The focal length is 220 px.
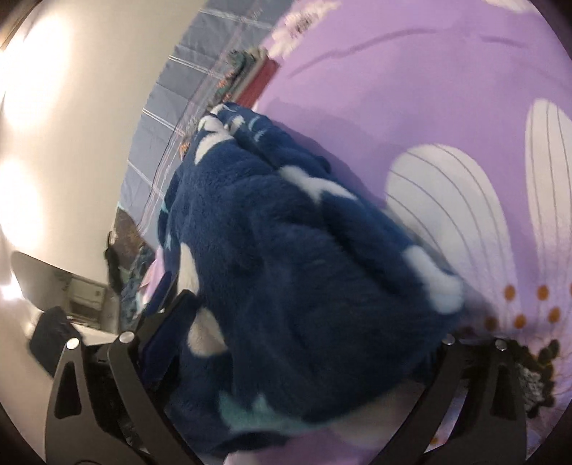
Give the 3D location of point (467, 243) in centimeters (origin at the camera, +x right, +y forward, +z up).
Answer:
(7.0, 6.5, -0.5)

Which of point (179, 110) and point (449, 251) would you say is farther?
point (179, 110)

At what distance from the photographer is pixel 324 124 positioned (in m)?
0.14

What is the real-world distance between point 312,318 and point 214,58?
3.584 ft

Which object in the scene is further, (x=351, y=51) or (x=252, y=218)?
(x=351, y=51)

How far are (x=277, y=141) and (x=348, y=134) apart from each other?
0.05m

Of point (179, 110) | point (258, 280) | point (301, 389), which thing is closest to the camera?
point (301, 389)

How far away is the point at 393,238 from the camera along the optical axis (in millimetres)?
68

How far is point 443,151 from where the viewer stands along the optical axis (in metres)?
0.08

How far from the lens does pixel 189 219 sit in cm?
12.2

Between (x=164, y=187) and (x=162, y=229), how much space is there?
0.82 meters

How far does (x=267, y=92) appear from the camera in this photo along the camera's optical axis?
0.26 m

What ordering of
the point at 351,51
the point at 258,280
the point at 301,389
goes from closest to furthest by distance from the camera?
the point at 301,389, the point at 258,280, the point at 351,51

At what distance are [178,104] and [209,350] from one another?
1068mm

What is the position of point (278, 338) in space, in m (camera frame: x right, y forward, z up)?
(-0.002, 0.070, -0.036)

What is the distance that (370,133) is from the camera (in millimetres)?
112

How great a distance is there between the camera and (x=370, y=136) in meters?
0.11

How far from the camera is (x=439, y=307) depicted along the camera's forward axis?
0.05 metres

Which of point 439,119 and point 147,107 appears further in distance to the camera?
point 147,107

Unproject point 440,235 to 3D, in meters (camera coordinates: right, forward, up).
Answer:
(0.064, 0.076, -0.002)

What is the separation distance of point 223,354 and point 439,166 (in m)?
0.13

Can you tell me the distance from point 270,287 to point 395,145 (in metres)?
0.09

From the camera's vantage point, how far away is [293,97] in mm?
188
